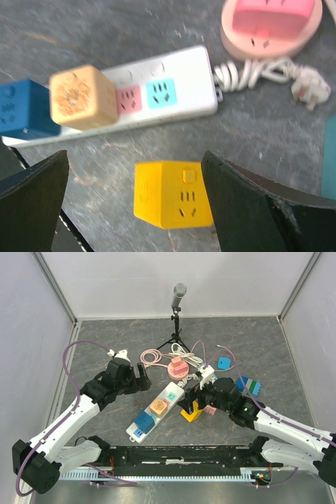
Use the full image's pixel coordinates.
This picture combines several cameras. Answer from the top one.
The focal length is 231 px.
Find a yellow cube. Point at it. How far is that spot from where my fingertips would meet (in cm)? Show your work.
Where the fingertips would meet: at (134, 154), depth ≈ 15.0 cm
Yellow cube: at (173, 194), depth ≈ 20.5 cm
Ahead = object depth - fingertip depth = 20.5 - 15.0 = 5.5 cm
Right of the fingertips ≈ 3.4 cm
Down from the fingertips ≈ 4.2 cm
Distance = sqrt(ahead^2 + right^2 + down^2) = sqrt(5.5^2 + 3.4^2 + 4.2^2) = 7.7 cm
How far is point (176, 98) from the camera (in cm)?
26.6
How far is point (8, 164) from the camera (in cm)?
35.8
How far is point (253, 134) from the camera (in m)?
0.26
